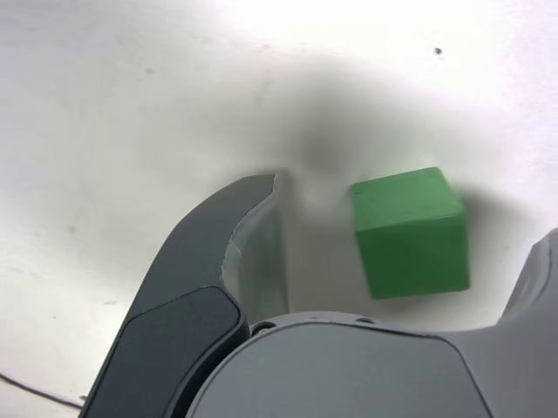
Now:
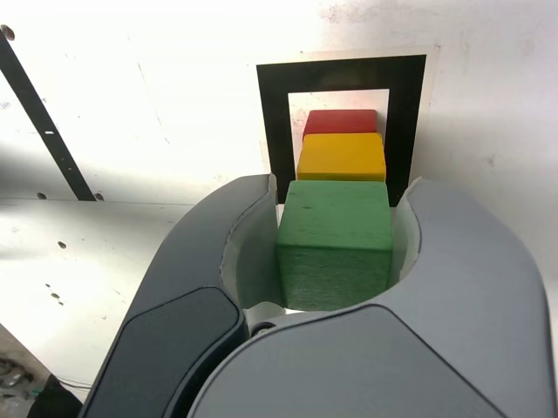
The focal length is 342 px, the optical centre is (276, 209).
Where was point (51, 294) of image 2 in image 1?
out of view
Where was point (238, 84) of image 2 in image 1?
out of view
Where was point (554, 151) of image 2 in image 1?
out of view
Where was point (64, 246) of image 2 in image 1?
out of view
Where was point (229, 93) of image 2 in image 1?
out of view
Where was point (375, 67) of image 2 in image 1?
out of view
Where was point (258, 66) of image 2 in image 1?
out of view
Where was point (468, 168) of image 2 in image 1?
out of view
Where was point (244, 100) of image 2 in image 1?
out of view
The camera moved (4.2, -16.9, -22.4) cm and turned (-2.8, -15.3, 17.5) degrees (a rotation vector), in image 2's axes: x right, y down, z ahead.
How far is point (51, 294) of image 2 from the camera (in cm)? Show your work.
In image 1: out of view, so can't triangulate
Depth by eye ~ 43.7 cm
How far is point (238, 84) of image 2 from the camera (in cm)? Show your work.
In image 1: out of view, so can't triangulate
Depth by eye ~ 21.7 cm
